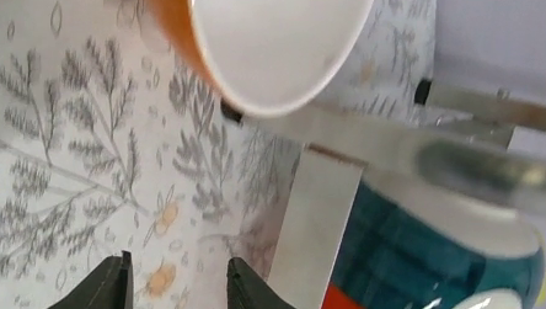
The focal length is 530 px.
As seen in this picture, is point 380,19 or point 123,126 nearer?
point 123,126

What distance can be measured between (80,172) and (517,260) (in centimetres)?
20.1

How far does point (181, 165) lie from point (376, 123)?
91mm

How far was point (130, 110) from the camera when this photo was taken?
0.216m

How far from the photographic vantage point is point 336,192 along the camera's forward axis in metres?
0.238

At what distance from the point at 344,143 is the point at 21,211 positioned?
135mm

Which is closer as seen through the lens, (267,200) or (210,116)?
(210,116)

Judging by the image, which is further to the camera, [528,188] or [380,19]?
[380,19]

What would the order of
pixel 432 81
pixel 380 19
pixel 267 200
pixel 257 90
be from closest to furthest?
1. pixel 257 90
2. pixel 267 200
3. pixel 380 19
4. pixel 432 81

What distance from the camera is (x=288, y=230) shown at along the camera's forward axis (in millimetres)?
252

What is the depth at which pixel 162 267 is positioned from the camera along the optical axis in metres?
0.267

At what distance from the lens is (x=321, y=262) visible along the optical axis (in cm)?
24.3

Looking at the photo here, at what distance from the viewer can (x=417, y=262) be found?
0.833 ft

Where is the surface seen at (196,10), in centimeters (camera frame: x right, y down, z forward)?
(-2.2, -4.0, 15.0)

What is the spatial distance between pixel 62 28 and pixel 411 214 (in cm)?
17.6

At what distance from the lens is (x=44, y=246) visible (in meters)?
0.199

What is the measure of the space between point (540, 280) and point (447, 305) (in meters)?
0.057

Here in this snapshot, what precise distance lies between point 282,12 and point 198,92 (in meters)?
0.052

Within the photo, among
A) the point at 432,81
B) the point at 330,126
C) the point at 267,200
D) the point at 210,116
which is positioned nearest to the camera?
the point at 330,126

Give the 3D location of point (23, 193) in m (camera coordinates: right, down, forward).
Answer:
(-0.092, 0.014, 0.184)

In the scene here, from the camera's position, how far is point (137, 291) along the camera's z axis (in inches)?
10.05

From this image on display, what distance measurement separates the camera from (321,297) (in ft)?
0.801

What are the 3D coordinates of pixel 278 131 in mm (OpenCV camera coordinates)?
(2, -11, 252)
